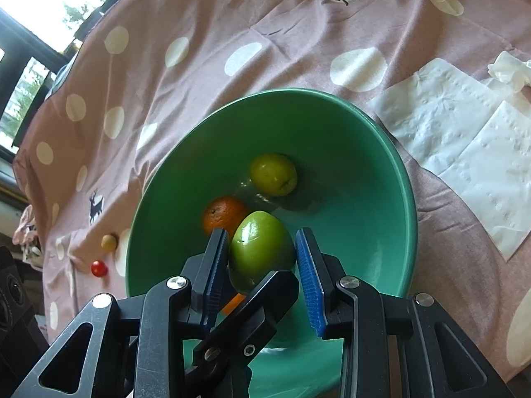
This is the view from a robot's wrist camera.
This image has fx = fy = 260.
(1) If the green apple and the yellow-green fruit at 273,173 were towed in a line straight toward the camera, would the yellow-green fruit at 273,173 be in front?
Solution: No
(2) If the only one of the green apple and the small yellow fruit at 109,242 left unmoved is the one nearest the lens, is the small yellow fruit at 109,242 left unmoved?
Solution: No
(3) In pixel coordinates where y counts downward from the top row, which of the yellow-green fruit at 273,173 or the green apple has the larger y value?
Solution: The green apple
(4) With depth measured from the camera, does `depth(the small yellow fruit at 109,242) < depth(the yellow-green fruit at 273,173)` hold?
Solution: No
(5) If the items were numbered upward starting from the bottom of the picture, which of the yellow-green fruit at 273,173 or the small yellow fruit at 109,242 gets the larger number?
Solution: The yellow-green fruit
(6) If the camera photo were rotated 360 degrees, which side of the green apple would the red cherry tomato at 99,269 appear on: right or left?
Solution: Left
